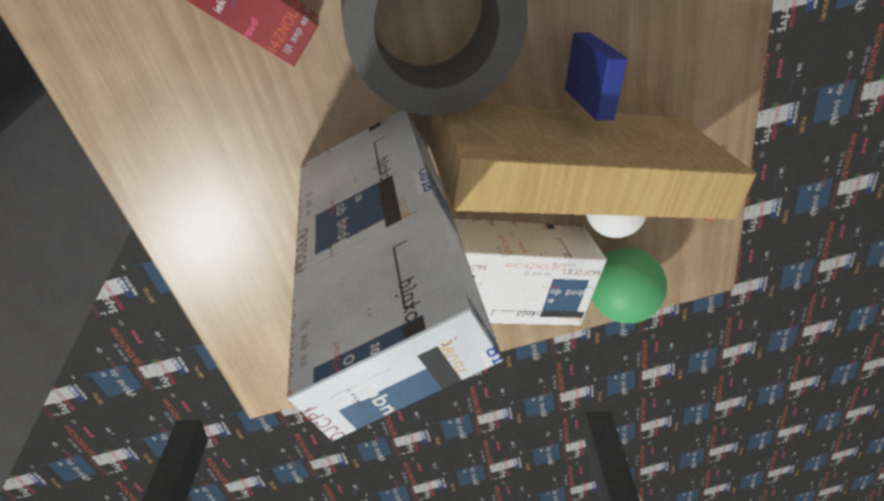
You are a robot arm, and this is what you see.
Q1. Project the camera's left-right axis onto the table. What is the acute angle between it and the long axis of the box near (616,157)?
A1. approx. 8°

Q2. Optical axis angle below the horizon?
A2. approx. 54°

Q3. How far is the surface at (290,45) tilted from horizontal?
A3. approx. 0°

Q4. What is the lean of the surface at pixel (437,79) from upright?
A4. approx. 0°

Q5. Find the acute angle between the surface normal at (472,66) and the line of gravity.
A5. approx. 90°

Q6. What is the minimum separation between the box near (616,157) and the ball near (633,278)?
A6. approx. 7.5 cm

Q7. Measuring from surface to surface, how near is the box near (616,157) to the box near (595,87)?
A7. approx. 1.5 cm

